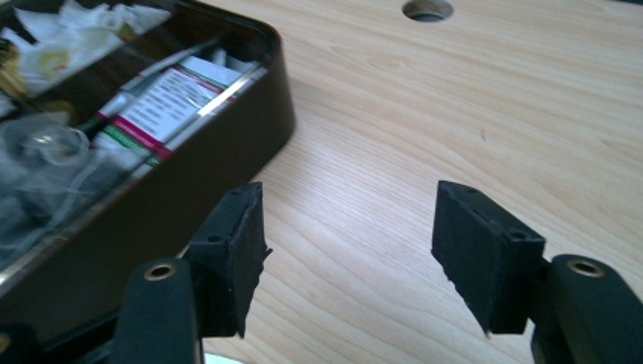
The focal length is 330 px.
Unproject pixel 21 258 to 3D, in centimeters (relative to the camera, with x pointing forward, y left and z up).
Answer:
(12.8, 11.7, -3.0)

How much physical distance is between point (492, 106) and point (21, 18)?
0.383m

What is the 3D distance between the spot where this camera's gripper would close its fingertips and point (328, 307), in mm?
80

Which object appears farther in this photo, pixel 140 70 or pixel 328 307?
pixel 140 70

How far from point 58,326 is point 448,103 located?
269 millimetres

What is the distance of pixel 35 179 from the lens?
161 mm

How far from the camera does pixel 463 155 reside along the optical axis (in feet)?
0.721

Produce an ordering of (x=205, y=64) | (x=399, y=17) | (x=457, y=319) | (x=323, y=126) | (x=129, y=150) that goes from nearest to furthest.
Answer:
(x=457, y=319), (x=129, y=150), (x=205, y=64), (x=323, y=126), (x=399, y=17)

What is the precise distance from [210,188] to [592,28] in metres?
0.352

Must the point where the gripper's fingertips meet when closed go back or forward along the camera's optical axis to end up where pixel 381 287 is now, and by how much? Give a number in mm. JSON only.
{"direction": "forward", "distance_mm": 61}

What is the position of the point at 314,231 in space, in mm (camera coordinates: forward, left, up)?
(195, 3, -29)

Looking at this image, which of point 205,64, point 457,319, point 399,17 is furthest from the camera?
point 399,17

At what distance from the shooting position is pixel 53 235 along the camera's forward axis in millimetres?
134

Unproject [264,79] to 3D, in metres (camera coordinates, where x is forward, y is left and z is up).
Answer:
(0.189, 0.032, 0.060)

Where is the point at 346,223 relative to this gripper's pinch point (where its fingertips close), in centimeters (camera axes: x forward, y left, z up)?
(8.4, -0.7, -1.6)

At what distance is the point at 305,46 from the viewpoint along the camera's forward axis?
308 mm

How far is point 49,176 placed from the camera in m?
0.163

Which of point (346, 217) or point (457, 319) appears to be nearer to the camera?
point (457, 319)

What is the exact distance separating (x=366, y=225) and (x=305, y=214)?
3.7 centimetres

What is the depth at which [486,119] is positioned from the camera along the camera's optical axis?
0.237 metres

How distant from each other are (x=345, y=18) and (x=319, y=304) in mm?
281

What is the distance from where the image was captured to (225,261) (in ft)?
0.223

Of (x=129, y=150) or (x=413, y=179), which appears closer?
(x=129, y=150)

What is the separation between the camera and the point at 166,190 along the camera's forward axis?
16.4cm

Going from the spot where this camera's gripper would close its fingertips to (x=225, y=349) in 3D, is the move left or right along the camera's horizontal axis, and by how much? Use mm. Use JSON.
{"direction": "left", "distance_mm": 56}

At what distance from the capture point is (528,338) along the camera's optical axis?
0.154 metres

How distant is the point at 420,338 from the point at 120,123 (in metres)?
0.202
